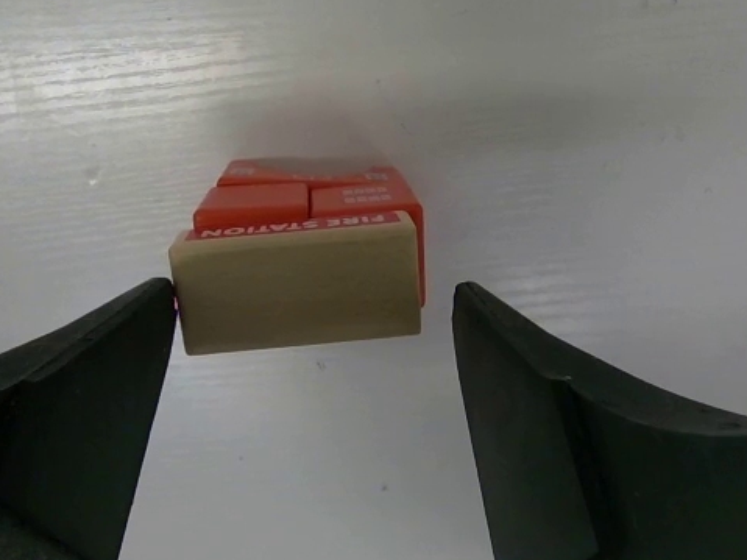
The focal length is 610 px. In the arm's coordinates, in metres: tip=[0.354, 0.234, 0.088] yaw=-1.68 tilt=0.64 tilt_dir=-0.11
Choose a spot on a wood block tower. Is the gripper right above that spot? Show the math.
Wood block tower: pixel (320, 200)
Going straight down, the gripper lands at: (311, 295)
Offset right in the picture ~ 0.001 m
Offset up in the picture ~ 0.018 m
Picture right, in the arm's axes = (cos(yaw), sin(yaw)) = (cos(-1.68), sin(-1.68)) = (-0.109, -0.994)
Picture up, in the arm's axes = (-sin(yaw), cos(yaw)) = (0.994, -0.109)
Move = offset right * picture right + offset up * picture up = 0.001 * (-0.109, -0.994) + 0.018 * (0.994, -0.109) = (0.018, -0.003) m
Target = tip + move = (0.354, 0.234) + (0.018, -0.003) = (0.372, 0.231) m
Length of the move = sqrt(0.018**2 + (-0.003)**2) = 0.018 m
Lined up (within 0.02 m)? 0.018 < 0.02, so yes
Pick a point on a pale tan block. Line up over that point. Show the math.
Pale tan block: pixel (298, 284)
Going straight down, the gripper lands at: (311, 295)
Offset right in the picture ~ -0.003 m
Offset up in the picture ~ 0.004 m
Picture right, in the arm's axes = (cos(yaw), sin(yaw)) = (cos(-1.68), sin(-1.68)) = (-0.109, -0.994)
Picture up, in the arm's axes = (-sin(yaw), cos(yaw)) = (0.994, -0.109)
Move = offset right * picture right + offset up * picture up = -0.003 * (-0.109, -0.994) + 0.004 * (0.994, -0.109) = (0.004, 0.003) m
Target = tip + move = (0.354, 0.234) + (0.004, 0.003) = (0.358, 0.237) m
Length of the move = sqrt(0.004**2 + 0.003**2) = 0.005 m
Lined up before moving (within 0.02 m)? 0.005 < 0.02, so yes
